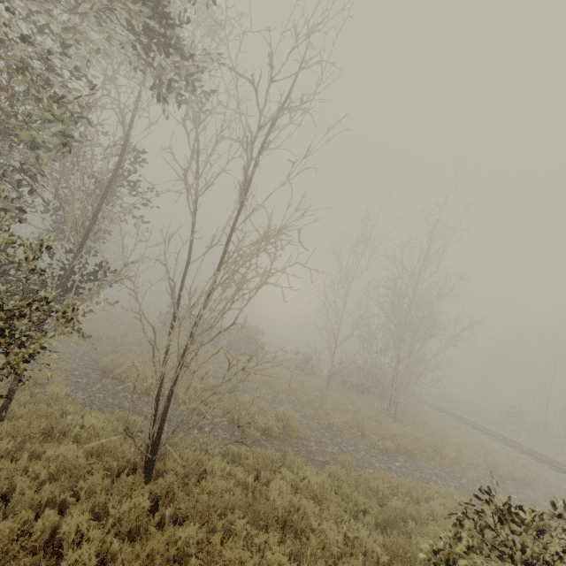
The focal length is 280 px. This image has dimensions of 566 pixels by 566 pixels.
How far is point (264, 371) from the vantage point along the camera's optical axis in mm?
21500

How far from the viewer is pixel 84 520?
163 inches

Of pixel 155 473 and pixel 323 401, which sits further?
pixel 323 401

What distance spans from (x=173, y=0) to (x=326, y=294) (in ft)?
60.9

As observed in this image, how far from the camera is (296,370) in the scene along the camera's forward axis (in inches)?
1084

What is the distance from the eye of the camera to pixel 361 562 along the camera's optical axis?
5184mm

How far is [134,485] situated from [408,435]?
1407cm

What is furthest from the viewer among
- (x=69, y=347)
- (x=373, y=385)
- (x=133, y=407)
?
(x=373, y=385)

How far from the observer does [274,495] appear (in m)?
6.10

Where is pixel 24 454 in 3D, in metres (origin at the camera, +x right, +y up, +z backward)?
(-5.21, -3.45, -5.70)

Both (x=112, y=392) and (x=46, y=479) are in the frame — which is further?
(x=112, y=392)

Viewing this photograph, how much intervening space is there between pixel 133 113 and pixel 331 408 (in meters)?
16.0

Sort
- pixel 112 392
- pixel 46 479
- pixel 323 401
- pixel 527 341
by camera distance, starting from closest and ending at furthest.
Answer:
pixel 46 479
pixel 112 392
pixel 323 401
pixel 527 341

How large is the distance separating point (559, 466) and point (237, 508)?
68.2 ft

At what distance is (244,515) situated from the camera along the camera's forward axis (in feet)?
18.7

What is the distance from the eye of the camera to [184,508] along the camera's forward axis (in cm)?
517

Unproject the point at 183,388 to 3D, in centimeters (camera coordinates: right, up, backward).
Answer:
(-425, -452, -1209)

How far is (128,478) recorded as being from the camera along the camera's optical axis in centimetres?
541

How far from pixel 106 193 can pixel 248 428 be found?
357 inches

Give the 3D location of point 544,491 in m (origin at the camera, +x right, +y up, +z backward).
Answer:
(12.08, -9.63, -13.09)

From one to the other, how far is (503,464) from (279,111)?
1954 cm

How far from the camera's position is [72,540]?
13.5ft

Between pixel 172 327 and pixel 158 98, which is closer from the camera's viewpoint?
pixel 158 98
